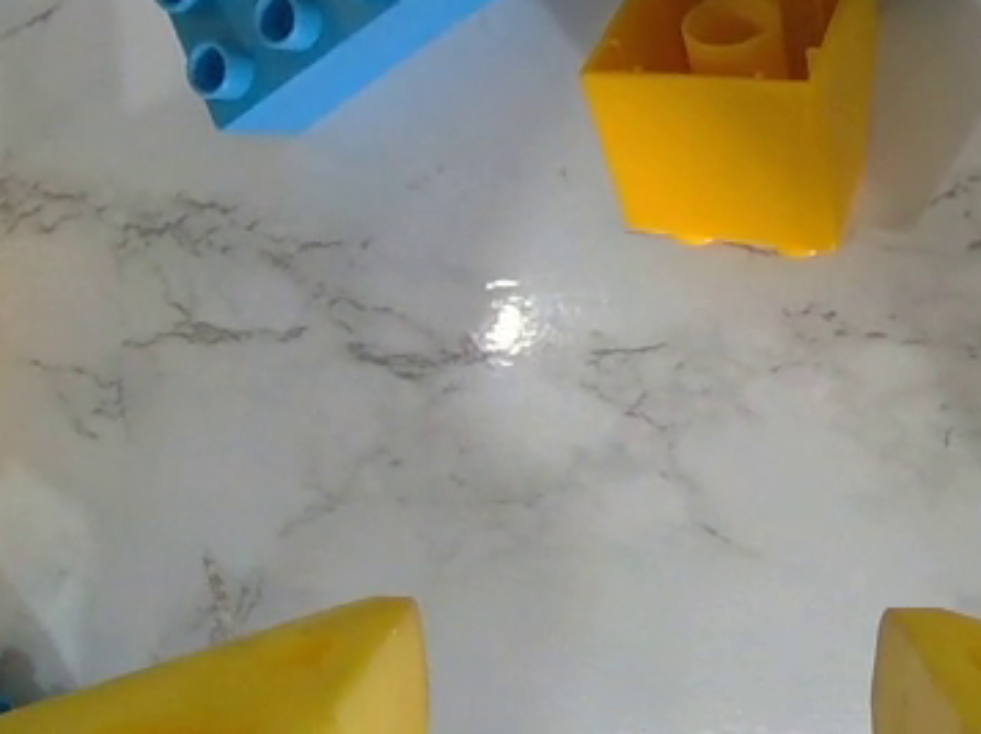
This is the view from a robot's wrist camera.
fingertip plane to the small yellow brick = 5.8 cm
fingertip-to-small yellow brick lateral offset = right: 1.0 cm
